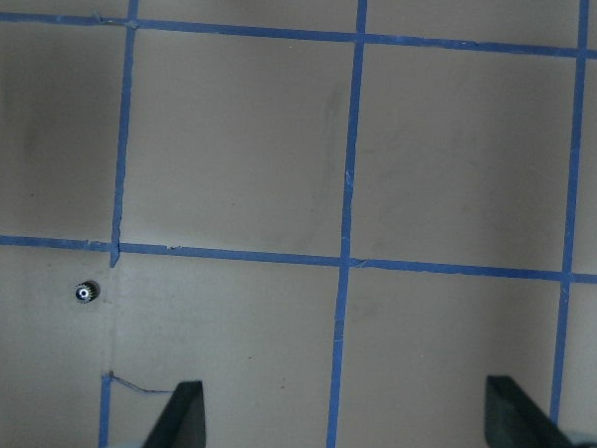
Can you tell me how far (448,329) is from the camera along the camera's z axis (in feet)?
1.625

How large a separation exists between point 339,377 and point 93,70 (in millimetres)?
421

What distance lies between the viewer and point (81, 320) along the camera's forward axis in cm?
50.4

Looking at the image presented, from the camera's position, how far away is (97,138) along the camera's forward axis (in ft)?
1.630

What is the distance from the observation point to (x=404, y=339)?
0.497 meters

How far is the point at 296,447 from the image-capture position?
503mm

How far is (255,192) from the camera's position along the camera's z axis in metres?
0.495

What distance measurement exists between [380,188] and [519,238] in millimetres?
158

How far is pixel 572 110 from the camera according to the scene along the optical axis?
0.485 m

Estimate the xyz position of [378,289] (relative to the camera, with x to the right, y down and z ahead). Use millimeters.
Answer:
(86, 70, 495)

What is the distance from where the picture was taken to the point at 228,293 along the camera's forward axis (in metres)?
0.499

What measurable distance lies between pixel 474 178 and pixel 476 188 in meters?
0.011

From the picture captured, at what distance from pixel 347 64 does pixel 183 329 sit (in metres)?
0.333

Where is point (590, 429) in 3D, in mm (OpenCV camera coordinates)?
(318, 224, 496)

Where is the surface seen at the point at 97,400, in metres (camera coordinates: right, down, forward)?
(-0.219, 0.192, 0.506)

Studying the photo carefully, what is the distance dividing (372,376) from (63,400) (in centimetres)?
33.7

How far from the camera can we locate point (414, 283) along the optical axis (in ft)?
1.622

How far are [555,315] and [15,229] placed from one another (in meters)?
0.588
